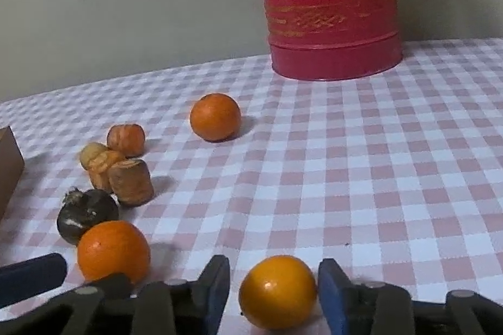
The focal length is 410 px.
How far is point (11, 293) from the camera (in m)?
0.153
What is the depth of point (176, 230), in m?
0.240
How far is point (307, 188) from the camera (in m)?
0.255
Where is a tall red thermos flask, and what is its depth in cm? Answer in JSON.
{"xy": [329, 33], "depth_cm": 38.3}
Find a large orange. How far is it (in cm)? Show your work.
Pixel: (214, 117)
Opposite edges: (189, 117), (240, 117)
Span in the image = 240 − 189 = 51 px
True span ≈ 4.2 cm
Depth = focal length × true span ÷ span in the image = 410 × 4.2 ÷ 51 = 33.8 cm
